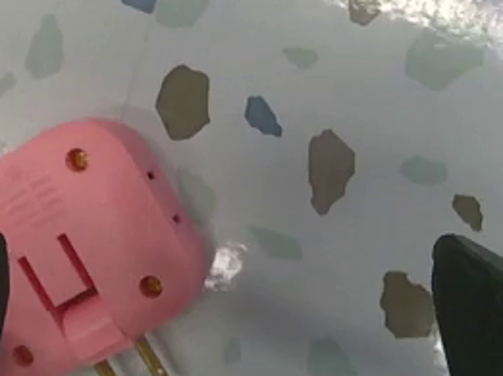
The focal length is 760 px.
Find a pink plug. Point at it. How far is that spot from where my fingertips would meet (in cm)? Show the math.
Where the fingertips would meet: at (218, 255), depth ~ 14.9 cm
Pink plug: at (105, 243), depth ~ 18.6 cm
Forward = object depth - fingertip depth = 18.6 - 14.9 = 3.7 cm
Right of the fingertips ~ -2.8 cm
Down from the fingertips ~ 0.2 cm
Straight-line distance = sqrt(forward**2 + right**2 + down**2) = sqrt(3.7**2 + (-2.8)**2 + 0.2**2) = 4.6 cm
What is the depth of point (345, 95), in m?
0.188
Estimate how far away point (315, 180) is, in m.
0.192
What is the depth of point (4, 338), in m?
0.194
